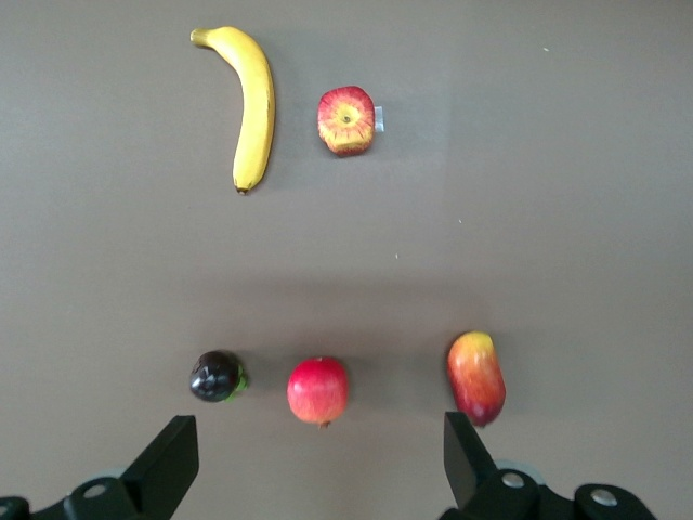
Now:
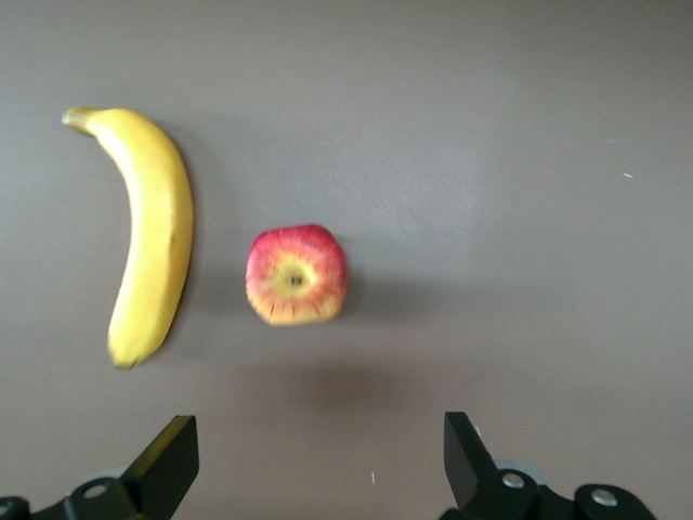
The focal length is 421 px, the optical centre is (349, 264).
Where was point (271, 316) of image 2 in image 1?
[334, 140]
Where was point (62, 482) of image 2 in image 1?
[205, 274]
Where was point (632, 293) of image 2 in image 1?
[550, 125]
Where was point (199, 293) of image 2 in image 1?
[282, 145]
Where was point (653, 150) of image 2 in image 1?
[560, 31]
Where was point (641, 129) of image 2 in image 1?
[552, 18]
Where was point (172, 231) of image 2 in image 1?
[268, 100]
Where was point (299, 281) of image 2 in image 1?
[349, 118]
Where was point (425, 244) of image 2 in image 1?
[420, 103]
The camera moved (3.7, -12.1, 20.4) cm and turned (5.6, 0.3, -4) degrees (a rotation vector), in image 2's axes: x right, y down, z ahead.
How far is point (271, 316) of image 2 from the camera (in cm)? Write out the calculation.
Match in image 1: (334, 140)
Lens distortion: small
With the camera's turn undone = (334, 140) rotated by (-5.6, -0.3, 4) degrees = (339, 183)
Parallax in y = 183 - 316 = -133 px
Pixels from centre = 183 - 264 = -81 px
Depth = (focal length * move down - pixels from centre * move ahead) / parallax = (421 * (-12.1) - (-81) * 20.4) / (-133) = (-5094.1 - (-1652.4)) / (-133) = -3441.7 / (-133) = 25.9 cm
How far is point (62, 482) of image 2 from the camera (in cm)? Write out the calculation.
Match in image 1: (205, 274)
Lens distortion: small
With the camera's turn undone = (205, 274) rotated by (-5.6, -0.3, 4) degrees = (200, 305)
Parallax in y = 305 - 482 = -177 px
Pixels from centre = 305 - 264 = 41 px
Depth = (focal length * move down - pixels from centre * move ahead) / parallax = (421 * (-12.1) - 41 * 20.4) / (-177) = (-5094.1 - 836.4) / (-177) = -5930.5 / (-177) = 33.5 cm
